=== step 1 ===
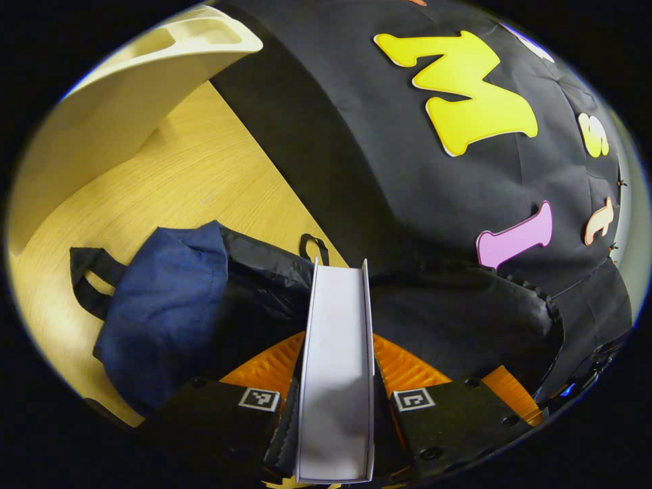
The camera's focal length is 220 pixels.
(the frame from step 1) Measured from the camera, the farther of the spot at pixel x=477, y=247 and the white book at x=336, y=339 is the spot at pixel x=477, y=247.
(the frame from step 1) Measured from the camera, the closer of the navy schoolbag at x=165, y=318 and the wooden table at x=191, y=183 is the navy schoolbag.
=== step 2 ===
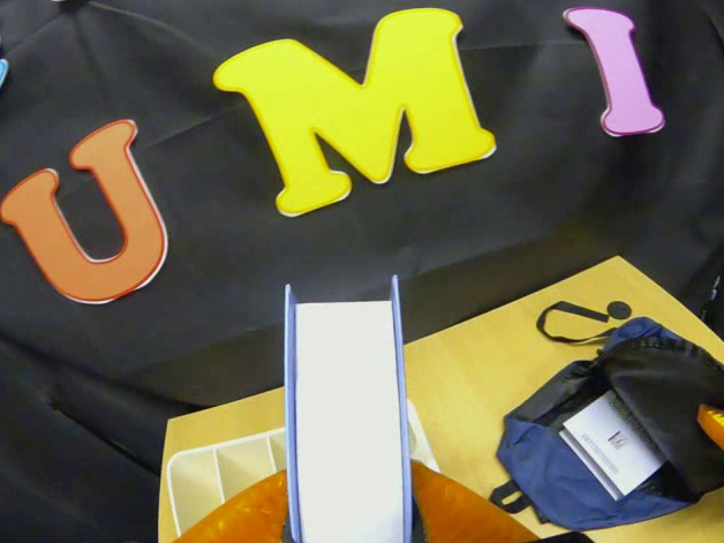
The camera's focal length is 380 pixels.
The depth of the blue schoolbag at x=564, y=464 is 37.3cm.
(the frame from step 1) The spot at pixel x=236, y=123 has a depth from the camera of 33.4cm.
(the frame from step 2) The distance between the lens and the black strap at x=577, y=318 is 62.2cm.
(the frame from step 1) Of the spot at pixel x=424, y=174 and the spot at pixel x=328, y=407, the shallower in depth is the spot at pixel x=328, y=407.
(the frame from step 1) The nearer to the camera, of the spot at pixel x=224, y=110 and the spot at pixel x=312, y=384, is the spot at pixel x=312, y=384.
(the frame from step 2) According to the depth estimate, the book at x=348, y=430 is 10.5cm from the camera.
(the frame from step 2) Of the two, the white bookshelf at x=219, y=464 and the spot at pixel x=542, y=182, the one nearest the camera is the white bookshelf at x=219, y=464.
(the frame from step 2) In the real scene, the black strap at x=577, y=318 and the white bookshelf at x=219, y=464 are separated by 66.9cm, point to point.
